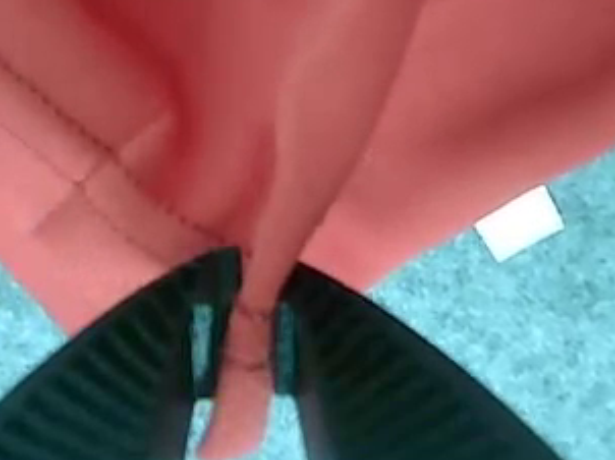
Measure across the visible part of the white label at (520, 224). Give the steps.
Physical size ≈ 1.6 cm
Edge pixels: (483, 244), (557, 205)
Size in the image = √((557 − 483)² + (244 − 205)²) = 84 px
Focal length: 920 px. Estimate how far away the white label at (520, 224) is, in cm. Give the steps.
Distance = focal length × physical size ÷ size in the image = 920 × 1.6 ÷ 84 = 17.5 cm
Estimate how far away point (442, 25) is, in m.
0.15
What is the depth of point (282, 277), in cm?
12.8
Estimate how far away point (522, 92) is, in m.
0.15
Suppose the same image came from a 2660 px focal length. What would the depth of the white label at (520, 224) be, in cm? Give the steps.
Distance = focal length × physical size ÷ size in the image = 2660 × 1.6 ÷ 84 = 50.7 cm
